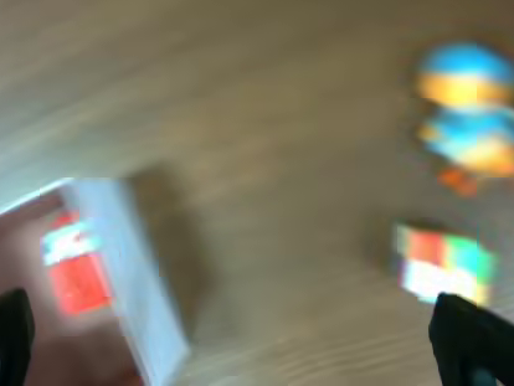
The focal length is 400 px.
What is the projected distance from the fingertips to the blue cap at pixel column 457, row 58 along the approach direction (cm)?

28.9

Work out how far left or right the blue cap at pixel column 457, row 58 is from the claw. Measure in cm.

right: 19.5

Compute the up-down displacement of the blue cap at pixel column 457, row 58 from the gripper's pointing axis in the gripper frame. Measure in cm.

up: 0.6

